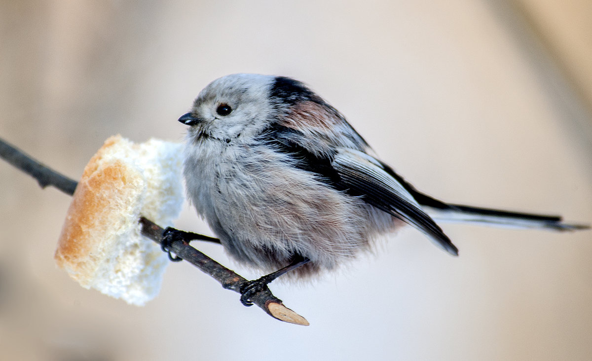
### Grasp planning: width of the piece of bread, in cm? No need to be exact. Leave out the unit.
3

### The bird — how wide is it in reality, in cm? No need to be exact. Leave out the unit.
6

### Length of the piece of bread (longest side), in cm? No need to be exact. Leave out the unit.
4

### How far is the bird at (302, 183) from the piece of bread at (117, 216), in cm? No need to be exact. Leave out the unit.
5

